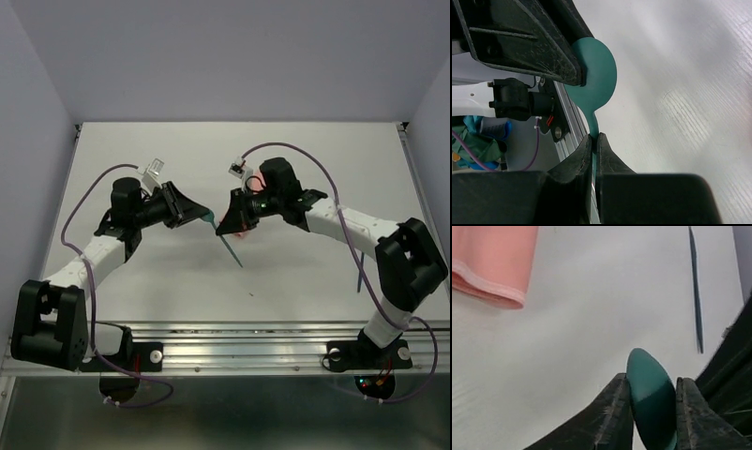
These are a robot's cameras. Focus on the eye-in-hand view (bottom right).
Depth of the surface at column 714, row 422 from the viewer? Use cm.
In this image, the depth of the surface at column 714, row 422 is roughly 9.1 centimeters.
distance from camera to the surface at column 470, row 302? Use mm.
The surface at column 470, row 302 appears at a camera distance of 293 millimeters.
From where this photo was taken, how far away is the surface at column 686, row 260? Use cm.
The estimated depth of the surface at column 686, row 260 from the camera is 56.8 centimeters.
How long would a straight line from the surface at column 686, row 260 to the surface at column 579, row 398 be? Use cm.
The distance from the surface at column 686, row 260 to the surface at column 579, row 398 is 29.0 centimeters.
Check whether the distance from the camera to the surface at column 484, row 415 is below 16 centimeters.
No
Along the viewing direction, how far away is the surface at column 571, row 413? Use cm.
Looking through the camera, the surface at column 571, row 413 is about 36.9 centimeters away.
